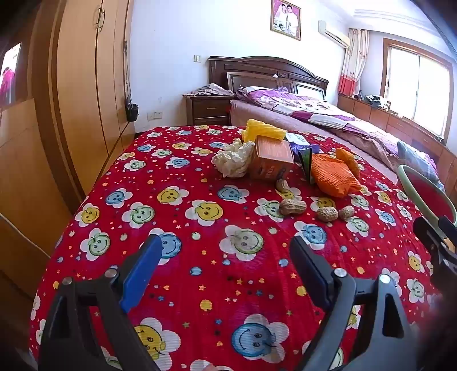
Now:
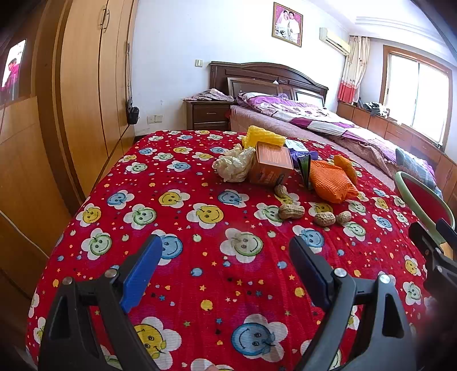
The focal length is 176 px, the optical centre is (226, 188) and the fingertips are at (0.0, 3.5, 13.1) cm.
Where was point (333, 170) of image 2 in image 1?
[335, 163]
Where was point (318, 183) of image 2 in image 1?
[320, 177]
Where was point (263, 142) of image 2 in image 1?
[263, 136]
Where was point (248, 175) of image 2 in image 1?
[248, 169]
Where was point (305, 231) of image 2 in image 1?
[307, 227]
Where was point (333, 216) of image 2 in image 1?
[336, 211]
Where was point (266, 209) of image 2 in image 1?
[266, 205]
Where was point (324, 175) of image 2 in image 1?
[326, 169]
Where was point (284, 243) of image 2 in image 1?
[286, 240]
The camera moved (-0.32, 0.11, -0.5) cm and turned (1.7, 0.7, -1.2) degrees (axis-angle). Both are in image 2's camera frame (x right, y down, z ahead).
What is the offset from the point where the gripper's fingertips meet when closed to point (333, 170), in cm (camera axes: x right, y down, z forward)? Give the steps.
Same point in image 1: (335, 163)
Lens distortion: too large to triangulate
Depth by eye ~ 22.9 cm
Right of the camera ~ 16.1 cm
Down from the camera ~ -2.8 cm
From the fingertips = (right, down, depth) - fingertips = (16.1, -2.8, 22.9) - (0.0, 3.5, 13.1) = (16.1, -6.3, 9.8) cm
Between the fingers? no
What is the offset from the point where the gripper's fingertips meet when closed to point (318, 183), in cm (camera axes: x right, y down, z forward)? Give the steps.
Same point in image 1: (320, 177)
Lens distortion: too large to triangulate
Depth by eye ~ 20.9 cm
Right of the camera ~ 12.0 cm
Down from the camera ~ -0.8 cm
From the fingertips = (right, down, depth) - fingertips = (12.0, -0.8, 20.9) - (0.0, 3.5, 13.1) = (12.0, -4.3, 7.8) cm
Between the fingers? no
